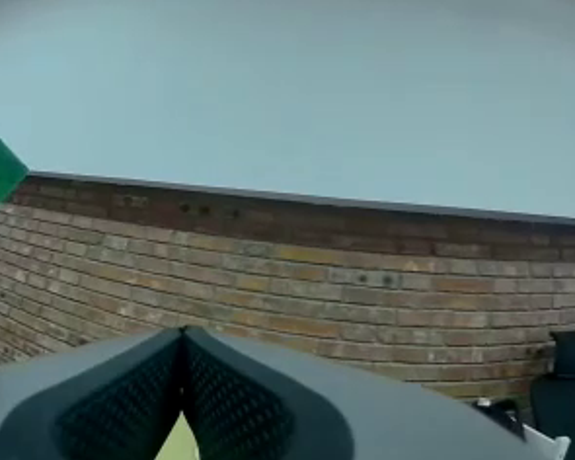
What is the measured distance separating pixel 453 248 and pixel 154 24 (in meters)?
1.48

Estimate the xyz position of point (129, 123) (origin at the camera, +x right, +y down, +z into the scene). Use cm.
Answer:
(-56.4, -39.0, 92.5)

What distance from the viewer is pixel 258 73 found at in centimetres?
97.4

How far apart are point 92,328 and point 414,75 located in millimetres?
1500

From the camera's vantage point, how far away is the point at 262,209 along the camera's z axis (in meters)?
1.04

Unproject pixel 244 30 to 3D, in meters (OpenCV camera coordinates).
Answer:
(-0.126, -0.782, 1.007)

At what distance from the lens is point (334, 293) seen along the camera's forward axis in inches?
39.46

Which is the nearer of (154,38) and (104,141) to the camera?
(104,141)

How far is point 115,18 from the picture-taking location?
3.326ft

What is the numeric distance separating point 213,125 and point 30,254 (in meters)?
0.98

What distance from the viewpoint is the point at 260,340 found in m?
0.96

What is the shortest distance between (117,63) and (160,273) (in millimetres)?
902

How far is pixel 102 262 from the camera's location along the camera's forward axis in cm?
97.4

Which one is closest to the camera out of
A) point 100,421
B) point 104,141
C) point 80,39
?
point 100,421

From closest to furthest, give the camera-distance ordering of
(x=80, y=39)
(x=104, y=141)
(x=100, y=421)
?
(x=100, y=421)
(x=104, y=141)
(x=80, y=39)

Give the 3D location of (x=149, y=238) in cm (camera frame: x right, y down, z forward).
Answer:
(-49.8, 4.2, 100.1)

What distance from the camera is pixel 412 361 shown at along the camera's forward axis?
97.7 centimetres

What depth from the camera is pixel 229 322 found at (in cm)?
96.7

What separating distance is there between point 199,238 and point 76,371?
3.205 feet

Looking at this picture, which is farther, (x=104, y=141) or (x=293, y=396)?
(x=104, y=141)

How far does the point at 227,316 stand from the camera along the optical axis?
971mm

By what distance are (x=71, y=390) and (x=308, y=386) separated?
62mm
